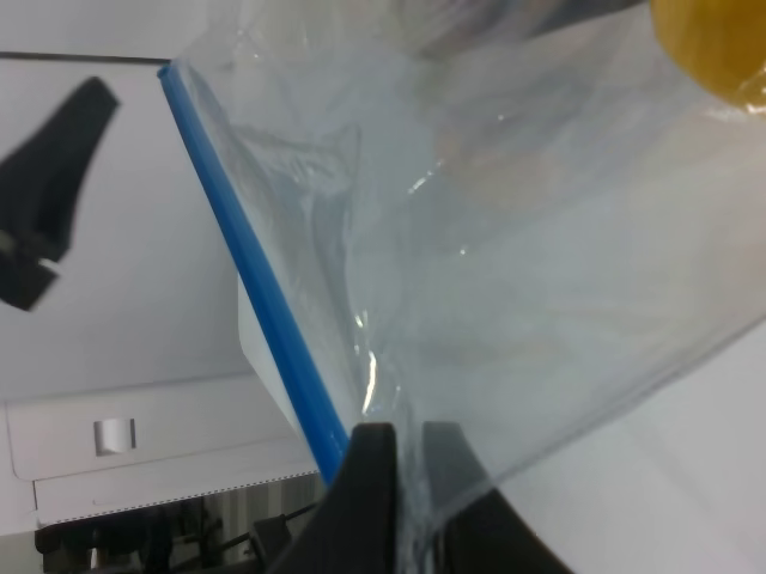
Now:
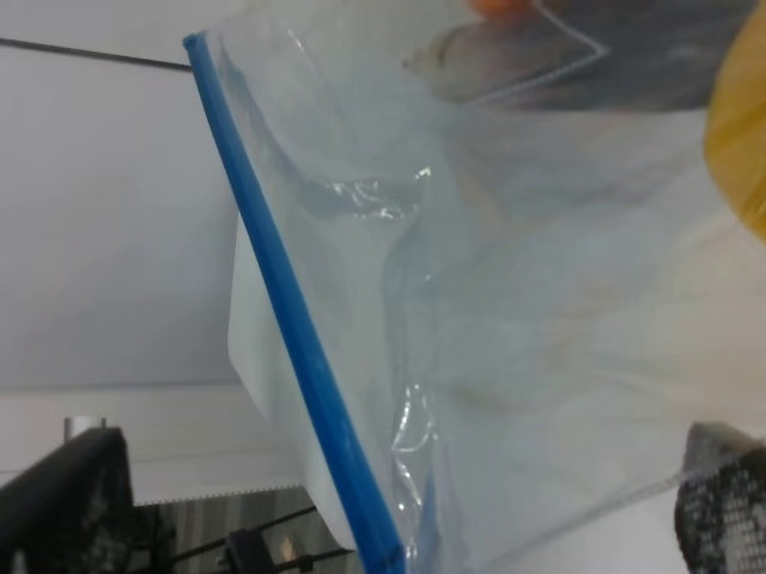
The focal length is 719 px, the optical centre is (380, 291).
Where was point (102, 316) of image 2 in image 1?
[117, 318]
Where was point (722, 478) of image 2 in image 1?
on the gripper
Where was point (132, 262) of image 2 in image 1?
[140, 262]
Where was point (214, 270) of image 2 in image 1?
[223, 263]
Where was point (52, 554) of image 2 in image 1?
on the gripper
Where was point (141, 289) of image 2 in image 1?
[153, 289]
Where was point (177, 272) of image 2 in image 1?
[186, 267]
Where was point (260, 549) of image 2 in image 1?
[291, 536]
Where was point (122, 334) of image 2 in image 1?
[140, 334]
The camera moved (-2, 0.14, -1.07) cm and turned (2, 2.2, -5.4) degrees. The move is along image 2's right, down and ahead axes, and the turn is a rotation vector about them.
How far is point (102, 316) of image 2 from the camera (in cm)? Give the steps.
In image 1: (117, 318)
Lens distortion: small
With the camera's turn undone = (117, 318) rotated by (-2, -2.2, 5.4) degrees = (82, 317)
Shift in x = 82 - 102 = -20 px
Pixels from centre = 82 - 380 = -298 px
Depth = (focal length * move right - pixels from centre * move ahead) / shift = (719 * (-2) - (-298) * (-1.07)) / (-20) = (-1438 - 318.86) / (-20) = -1756.86 / (-20) = 87.8 cm
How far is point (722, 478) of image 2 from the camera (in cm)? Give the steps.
In image 1: it moves with the camera, so can't triangulate
Estimated depth ~ 10.6 cm
